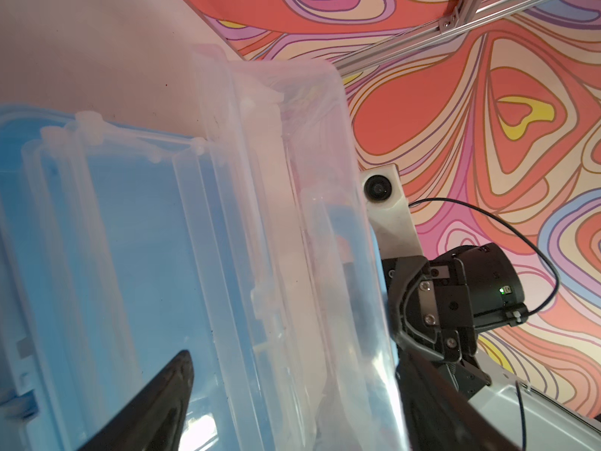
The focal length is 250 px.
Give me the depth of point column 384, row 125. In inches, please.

Depth: 25.5 in.

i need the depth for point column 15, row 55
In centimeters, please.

16.0 cm or so.

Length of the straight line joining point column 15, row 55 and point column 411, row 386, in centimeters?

About 28.2 cm, straight-line.

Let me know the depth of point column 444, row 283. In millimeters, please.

197 mm.

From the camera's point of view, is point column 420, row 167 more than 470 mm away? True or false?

true

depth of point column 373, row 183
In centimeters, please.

20.6 cm.

